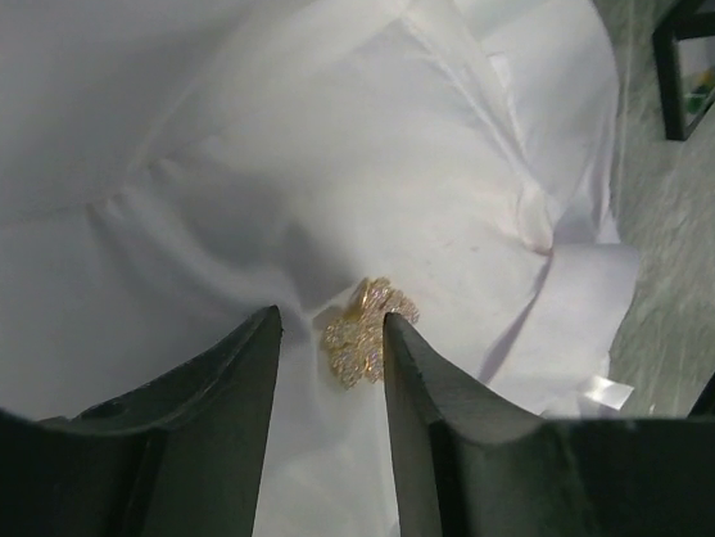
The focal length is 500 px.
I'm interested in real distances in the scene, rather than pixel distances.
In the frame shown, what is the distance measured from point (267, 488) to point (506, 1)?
7.58 inches

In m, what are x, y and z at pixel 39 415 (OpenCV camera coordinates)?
(-0.079, 0.037, 0.123)

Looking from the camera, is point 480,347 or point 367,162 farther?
point 480,347

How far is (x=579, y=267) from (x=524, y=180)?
53 mm

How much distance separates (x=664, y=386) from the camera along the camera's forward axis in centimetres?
39.6

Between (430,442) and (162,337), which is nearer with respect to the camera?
(430,442)

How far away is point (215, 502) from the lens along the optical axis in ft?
0.268

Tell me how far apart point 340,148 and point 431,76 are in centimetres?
3.8

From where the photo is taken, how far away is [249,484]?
109 mm

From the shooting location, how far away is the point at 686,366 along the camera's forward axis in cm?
41.8

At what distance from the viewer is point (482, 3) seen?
177 mm

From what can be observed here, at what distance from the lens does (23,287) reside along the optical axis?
0.115m

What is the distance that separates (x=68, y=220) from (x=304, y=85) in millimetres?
74

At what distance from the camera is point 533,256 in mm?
212

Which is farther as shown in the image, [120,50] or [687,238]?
[687,238]

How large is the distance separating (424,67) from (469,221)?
5.9 cm

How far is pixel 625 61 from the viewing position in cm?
25.7

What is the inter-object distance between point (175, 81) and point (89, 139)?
26 mm

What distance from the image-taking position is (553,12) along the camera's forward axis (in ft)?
0.652

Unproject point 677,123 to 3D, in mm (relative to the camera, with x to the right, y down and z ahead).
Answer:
(187, -85, 293)

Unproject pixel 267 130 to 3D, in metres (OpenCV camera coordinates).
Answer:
(-0.026, -0.039, 0.142)

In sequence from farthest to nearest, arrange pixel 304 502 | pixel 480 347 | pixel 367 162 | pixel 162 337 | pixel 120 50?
pixel 480 347 > pixel 304 502 > pixel 367 162 > pixel 162 337 > pixel 120 50

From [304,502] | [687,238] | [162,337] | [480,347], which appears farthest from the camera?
[687,238]
